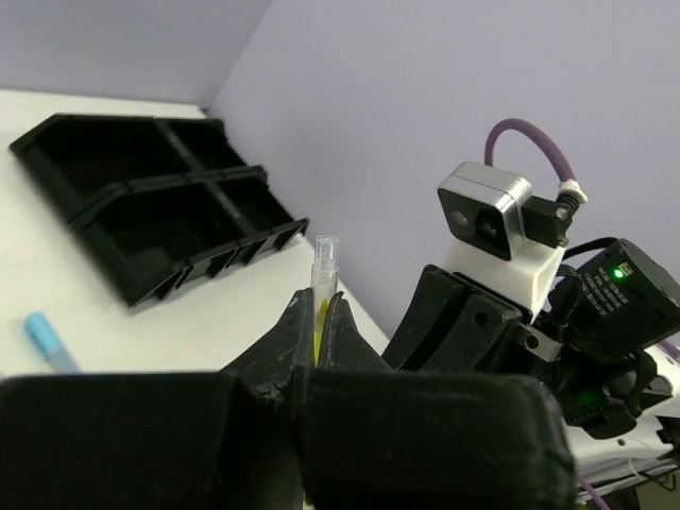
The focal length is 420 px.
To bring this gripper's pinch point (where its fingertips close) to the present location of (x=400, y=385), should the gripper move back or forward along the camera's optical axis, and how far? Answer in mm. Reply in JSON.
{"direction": "back", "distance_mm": 116}

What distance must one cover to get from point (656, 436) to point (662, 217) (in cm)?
30.6

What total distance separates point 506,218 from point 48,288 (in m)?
0.452

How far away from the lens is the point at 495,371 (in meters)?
0.200

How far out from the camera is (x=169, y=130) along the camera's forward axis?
60.1 cm

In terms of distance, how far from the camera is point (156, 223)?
0.575 metres

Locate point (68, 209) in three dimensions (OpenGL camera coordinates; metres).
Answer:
(-0.303, 0.055, -0.461)

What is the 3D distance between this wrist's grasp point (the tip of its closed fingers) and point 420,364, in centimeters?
8.8

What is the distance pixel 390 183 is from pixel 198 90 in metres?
0.428

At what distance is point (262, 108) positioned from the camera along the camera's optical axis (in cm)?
82.7

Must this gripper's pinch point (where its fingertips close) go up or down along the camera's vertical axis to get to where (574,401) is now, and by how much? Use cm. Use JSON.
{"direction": "down", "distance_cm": 8.2}

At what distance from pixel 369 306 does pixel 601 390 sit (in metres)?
0.562

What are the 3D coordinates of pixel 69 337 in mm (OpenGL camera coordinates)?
(-271, -79, -414)

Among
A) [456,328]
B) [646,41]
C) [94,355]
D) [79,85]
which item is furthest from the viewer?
[79,85]

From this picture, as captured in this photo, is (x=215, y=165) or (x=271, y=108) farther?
(x=271, y=108)

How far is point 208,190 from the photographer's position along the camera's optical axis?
57.6cm

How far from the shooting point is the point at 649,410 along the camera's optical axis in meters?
0.329

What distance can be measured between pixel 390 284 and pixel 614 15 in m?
0.519

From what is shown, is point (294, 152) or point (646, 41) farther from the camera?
point (294, 152)

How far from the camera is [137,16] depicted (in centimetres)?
60.5

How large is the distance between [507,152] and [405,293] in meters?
0.303

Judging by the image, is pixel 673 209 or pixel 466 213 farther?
pixel 673 209

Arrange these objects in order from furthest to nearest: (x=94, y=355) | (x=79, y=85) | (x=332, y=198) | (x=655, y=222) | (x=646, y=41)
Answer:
(x=332, y=198)
(x=79, y=85)
(x=655, y=222)
(x=646, y=41)
(x=94, y=355)

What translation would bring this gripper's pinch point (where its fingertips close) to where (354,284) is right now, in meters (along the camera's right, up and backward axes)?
(0.034, -0.033, -0.680)

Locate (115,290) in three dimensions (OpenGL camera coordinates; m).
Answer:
(-0.259, -0.036, -0.478)

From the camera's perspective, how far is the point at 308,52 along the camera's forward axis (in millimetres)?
753

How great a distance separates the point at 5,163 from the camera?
489 mm
